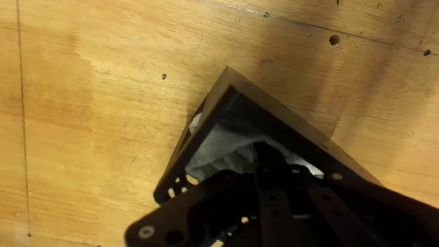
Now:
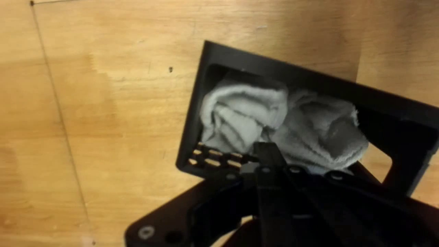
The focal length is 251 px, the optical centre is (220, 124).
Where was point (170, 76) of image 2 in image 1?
[161, 83]
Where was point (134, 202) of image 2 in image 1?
[87, 202]
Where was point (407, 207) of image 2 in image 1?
on the gripper
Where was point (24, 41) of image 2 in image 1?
out of view
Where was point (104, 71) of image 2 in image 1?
[87, 58]
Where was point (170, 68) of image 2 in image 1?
[164, 75]
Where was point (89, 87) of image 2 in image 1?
[64, 70]
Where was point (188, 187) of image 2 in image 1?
[151, 197]
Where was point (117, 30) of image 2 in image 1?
[115, 18]
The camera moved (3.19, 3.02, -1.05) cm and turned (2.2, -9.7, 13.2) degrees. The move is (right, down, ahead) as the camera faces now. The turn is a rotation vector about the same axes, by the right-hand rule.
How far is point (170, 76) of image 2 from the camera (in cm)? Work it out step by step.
Match in image 1: (161, 83)
Lens distortion: small
Without the rotation = (161, 83) rotated by (-2.2, 9.7, -13.2) degrees = (198, 103)
Shift in x = 198 - 170 = 28 px
Pixels from centre = 198 - 220 = -22 px
Depth = (focal length * move right - pixels from centre * move ahead) / shift = (251 * 3.19 - (-22) * (-1.05)) / 28 = (800.69 - 23.1) / 28 = 777.59 / 28 = 27.8 cm
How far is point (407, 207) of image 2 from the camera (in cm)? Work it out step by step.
Match in image 1: it moves with the camera, so can't triangulate
Depth: about 9.8 cm
